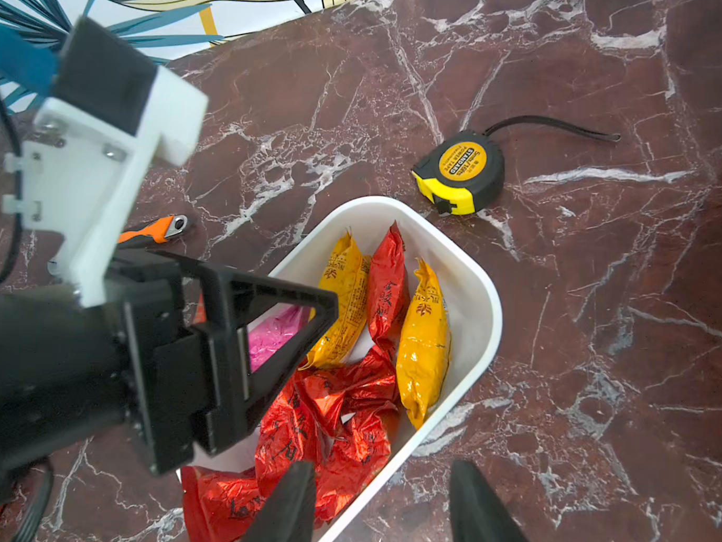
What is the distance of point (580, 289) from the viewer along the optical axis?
27.6cm

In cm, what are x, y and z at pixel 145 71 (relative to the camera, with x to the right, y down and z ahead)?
(-8.1, -7.1, 14.0)

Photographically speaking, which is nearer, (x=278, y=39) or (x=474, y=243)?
(x=474, y=243)

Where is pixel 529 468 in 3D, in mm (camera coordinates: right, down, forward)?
(121, 132, 245)

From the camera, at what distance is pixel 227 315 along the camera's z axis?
13.7cm

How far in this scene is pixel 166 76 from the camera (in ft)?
0.477

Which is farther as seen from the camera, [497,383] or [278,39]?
[278,39]

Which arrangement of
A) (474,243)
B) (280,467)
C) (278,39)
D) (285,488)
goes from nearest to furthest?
(285,488) → (280,467) → (474,243) → (278,39)

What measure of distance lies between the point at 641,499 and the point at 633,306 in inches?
4.88

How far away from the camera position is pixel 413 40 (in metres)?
0.433

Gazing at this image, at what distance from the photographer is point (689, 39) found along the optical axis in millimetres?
324

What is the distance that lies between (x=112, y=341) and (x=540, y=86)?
15.95 inches

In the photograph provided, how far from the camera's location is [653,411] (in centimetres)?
23.4

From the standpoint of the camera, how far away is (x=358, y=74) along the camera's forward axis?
44.0cm

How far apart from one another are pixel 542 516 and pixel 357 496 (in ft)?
0.422

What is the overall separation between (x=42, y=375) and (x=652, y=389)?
13.17 inches

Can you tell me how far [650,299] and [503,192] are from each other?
0.466ft

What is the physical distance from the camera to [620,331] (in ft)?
0.843

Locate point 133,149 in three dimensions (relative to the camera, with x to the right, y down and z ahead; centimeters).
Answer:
(-8.5, -4.2, 13.8)

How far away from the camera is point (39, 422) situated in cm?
11.9

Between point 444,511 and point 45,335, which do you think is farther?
point 444,511

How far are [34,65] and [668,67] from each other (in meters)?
0.459

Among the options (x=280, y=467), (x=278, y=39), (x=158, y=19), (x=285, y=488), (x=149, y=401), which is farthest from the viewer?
(x=158, y=19)
